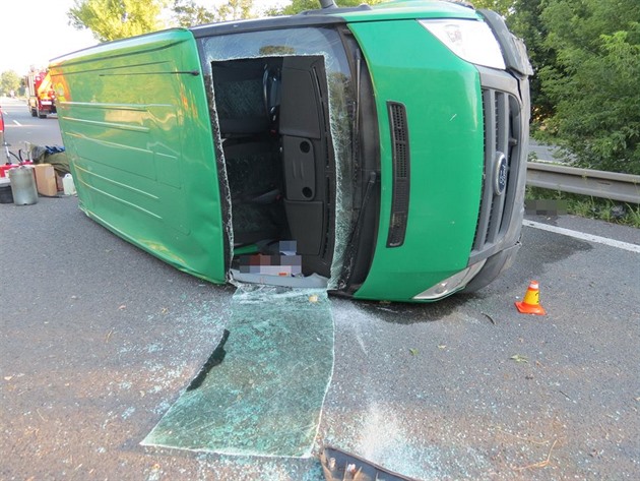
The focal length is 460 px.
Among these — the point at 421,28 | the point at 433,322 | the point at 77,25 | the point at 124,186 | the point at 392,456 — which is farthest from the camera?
the point at 77,25

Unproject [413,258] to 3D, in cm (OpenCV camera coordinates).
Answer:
(55, 11, 268)

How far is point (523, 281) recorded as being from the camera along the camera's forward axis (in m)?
3.61

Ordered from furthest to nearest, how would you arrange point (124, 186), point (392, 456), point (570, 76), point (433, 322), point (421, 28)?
point (570, 76), point (124, 186), point (433, 322), point (421, 28), point (392, 456)

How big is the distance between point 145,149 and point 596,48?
5760 millimetres

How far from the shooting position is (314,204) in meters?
3.07

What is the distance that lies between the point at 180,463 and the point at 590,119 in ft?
19.6

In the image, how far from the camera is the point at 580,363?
2.55m

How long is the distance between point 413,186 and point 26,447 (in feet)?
7.12

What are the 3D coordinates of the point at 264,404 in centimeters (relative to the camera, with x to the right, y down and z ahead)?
(-26, 77, 217)

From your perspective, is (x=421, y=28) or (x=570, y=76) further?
(x=570, y=76)

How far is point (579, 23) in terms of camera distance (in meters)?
5.94

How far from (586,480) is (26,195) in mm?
6492

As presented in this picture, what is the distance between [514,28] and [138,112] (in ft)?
35.1

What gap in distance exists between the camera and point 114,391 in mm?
2268

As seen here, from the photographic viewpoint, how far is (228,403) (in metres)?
2.18

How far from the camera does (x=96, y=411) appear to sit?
2.12 meters

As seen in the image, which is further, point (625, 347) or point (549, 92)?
point (549, 92)

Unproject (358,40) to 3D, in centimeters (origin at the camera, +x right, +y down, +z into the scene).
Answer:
(20, -105, 242)

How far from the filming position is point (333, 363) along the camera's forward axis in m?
2.48

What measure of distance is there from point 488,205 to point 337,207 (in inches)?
34.3

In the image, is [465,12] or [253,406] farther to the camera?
[465,12]

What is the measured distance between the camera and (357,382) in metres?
2.34
